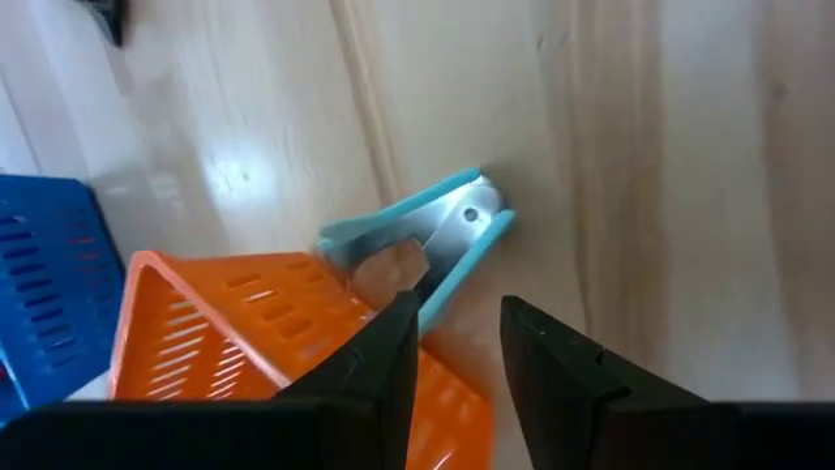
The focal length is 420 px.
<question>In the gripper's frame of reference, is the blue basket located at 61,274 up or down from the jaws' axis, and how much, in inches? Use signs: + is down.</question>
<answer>1.0</answer>
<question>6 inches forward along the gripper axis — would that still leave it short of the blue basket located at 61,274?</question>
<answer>No.</answer>
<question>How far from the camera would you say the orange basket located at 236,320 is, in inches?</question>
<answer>3.9</answer>
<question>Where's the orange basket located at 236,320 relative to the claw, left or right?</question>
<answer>left</answer>
